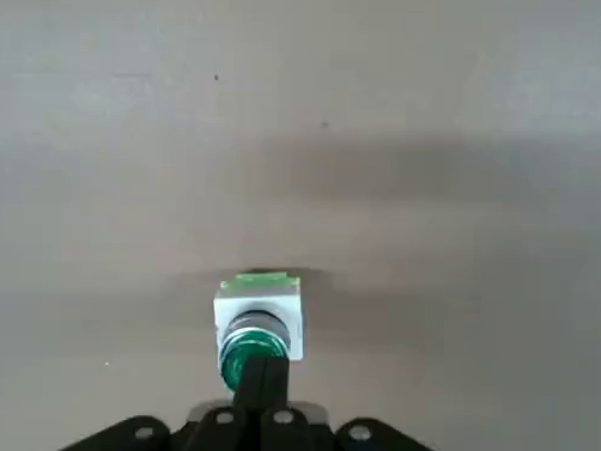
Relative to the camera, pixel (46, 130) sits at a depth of 22.3 cm.
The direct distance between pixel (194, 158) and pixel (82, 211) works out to 6.4 cm.
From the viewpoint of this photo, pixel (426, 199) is 23.3 cm away.
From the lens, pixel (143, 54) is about 21.7 cm away.
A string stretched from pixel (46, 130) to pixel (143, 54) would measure 6.1 cm.
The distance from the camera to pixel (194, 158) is 22.7 cm.
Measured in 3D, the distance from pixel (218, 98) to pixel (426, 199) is 11.3 cm.
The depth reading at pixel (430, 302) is 24.5 cm.
